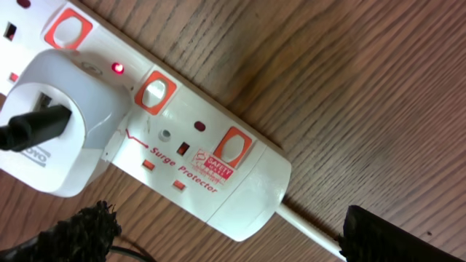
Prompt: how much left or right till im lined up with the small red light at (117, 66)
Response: 6.2 cm to the left.

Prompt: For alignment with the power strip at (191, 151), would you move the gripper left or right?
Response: Left.

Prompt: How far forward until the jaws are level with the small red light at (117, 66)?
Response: 5.8 cm.

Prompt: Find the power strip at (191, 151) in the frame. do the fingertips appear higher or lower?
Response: Lower.

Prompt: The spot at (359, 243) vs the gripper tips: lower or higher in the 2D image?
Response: Lower.

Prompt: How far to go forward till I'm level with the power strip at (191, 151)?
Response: 4.9 cm.

